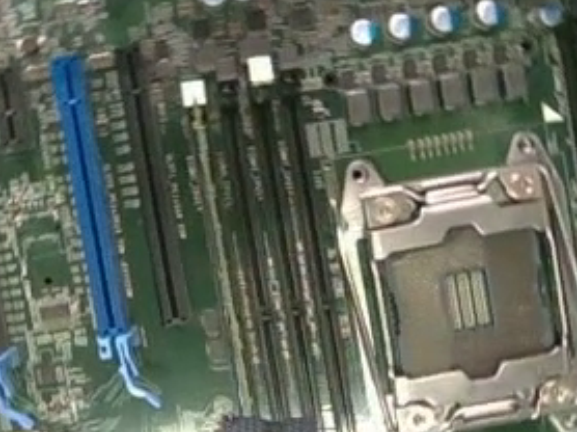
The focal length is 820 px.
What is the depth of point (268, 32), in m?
0.272
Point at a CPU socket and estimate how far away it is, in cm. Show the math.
Location: (468, 289)
Edges: (446, 178), (490, 423)
Span in pixels = sqrt((490 - 446)^2 + (423 - 178)^2) = 249 px
Real span ≈ 8.3 cm
Depth = focal length * real span / span in pixels = 820 * 8.3 / 249 = 27.3 cm
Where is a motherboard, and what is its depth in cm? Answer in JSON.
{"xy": [181, 185], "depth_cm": 27.3}
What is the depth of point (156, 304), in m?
0.273
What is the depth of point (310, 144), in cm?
27.3
